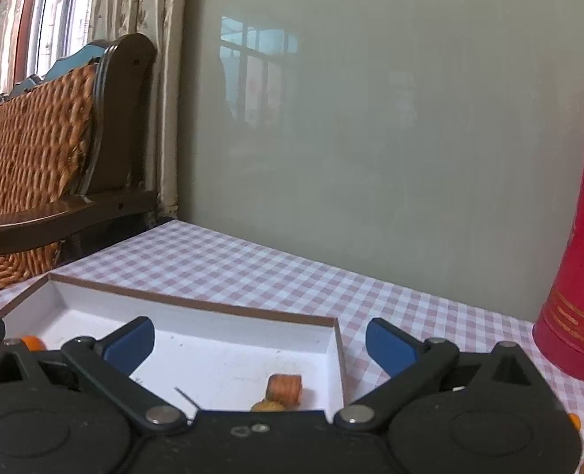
Which one's further back, the spot at pixel (133, 333) or the spot at pixel (8, 178)?

the spot at pixel (8, 178)

Give the pixel coordinates of an orange.

(33, 343)

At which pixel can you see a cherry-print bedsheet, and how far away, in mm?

no cherry-print bedsheet in view

